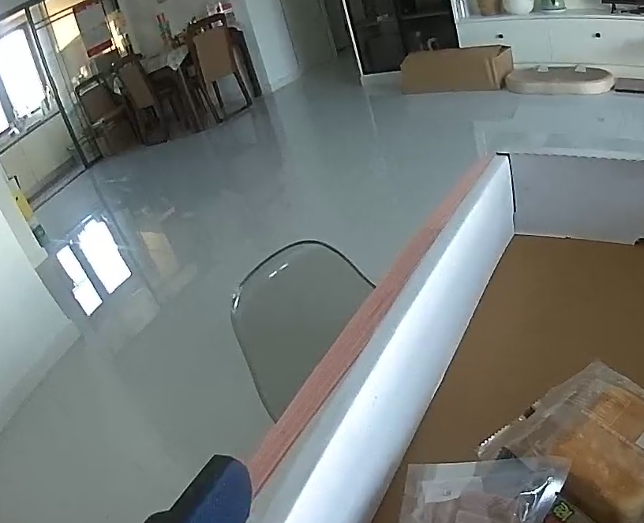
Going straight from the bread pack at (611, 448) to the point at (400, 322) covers 16.1 cm.
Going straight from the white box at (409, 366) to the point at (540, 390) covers 10.4 cm.
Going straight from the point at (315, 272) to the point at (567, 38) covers 242.6 cm.
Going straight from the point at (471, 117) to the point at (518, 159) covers 209.4 cm.
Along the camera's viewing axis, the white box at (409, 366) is 33.8 cm out.
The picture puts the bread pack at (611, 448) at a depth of 22.8 cm.
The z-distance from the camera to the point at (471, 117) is 238.2 cm.
